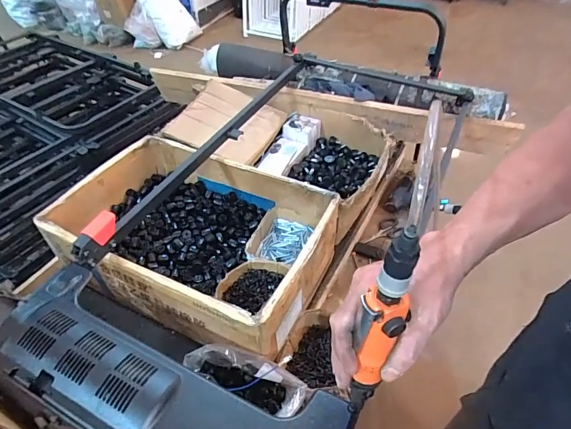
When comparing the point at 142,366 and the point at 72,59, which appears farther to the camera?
the point at 72,59

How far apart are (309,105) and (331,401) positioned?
0.848 metres

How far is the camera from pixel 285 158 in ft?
3.591

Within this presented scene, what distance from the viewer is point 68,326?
53.7 cm

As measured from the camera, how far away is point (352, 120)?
1.070 meters

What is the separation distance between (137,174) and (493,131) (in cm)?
91.4

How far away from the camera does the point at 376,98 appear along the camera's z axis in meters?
1.106

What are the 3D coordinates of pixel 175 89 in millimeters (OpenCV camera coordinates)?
(-362, -413, 1308)

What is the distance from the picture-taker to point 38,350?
0.514m

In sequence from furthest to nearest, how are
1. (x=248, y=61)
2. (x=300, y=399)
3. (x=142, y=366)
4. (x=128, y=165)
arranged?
(x=248, y=61)
(x=128, y=165)
(x=300, y=399)
(x=142, y=366)

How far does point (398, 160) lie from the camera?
1.202m

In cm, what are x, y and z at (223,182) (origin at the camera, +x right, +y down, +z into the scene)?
(-15.1, -7.6, 95.7)

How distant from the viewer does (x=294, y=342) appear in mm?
756

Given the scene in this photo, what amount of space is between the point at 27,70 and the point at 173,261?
6.864 feet

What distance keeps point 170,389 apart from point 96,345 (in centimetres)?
11.9

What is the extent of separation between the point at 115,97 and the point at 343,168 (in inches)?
62.23

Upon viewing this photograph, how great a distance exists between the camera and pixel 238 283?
80.0cm

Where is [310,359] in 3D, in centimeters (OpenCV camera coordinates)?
(4.7, 27.5, 74.8)

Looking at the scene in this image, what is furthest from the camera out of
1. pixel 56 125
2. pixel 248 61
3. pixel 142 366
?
pixel 56 125

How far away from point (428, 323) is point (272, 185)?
0.573 m

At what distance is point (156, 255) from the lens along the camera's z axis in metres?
0.881

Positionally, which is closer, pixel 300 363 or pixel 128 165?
pixel 300 363
